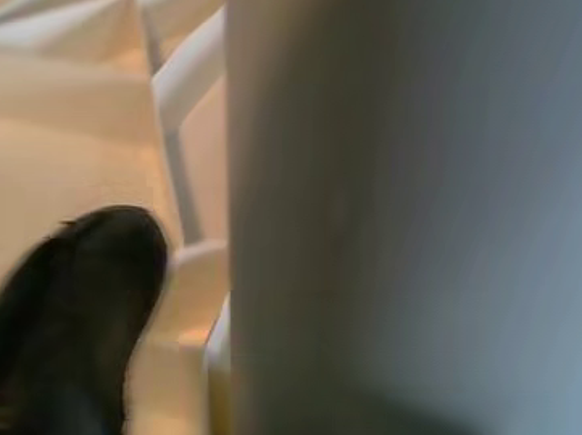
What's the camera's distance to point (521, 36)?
Around 3.7 centimeters.
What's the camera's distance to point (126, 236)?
Around 7.7 centimeters.
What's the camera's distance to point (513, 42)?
Around 3.7 centimeters.
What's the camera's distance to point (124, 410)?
Around 7.7 centimeters.
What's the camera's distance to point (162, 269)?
Around 8.1 centimeters.
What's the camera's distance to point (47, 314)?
Around 6.6 centimeters.
